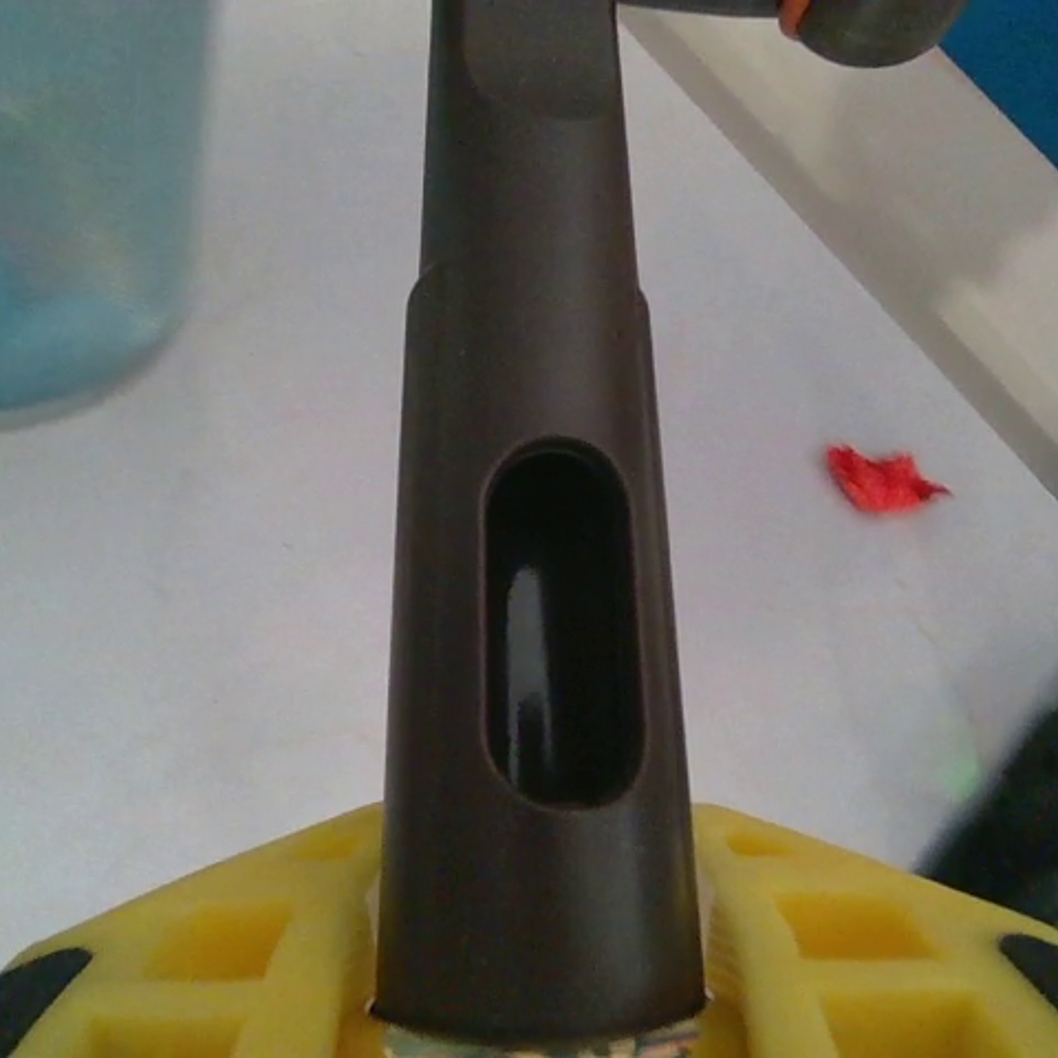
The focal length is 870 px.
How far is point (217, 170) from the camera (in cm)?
52.1
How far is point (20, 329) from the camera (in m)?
0.36
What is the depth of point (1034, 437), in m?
0.69
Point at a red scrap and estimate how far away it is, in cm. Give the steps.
Pixel: (884, 486)
Edges: (833, 477), (949, 490)
Size in pixels = sqrt((949 - 833)^2 + (490 - 477)^2) = 117 px
Physical size: about 8.1 cm
Depth = focal length * physical size / size in pixels = 870 * 8.1 / 117 = 60.2 cm
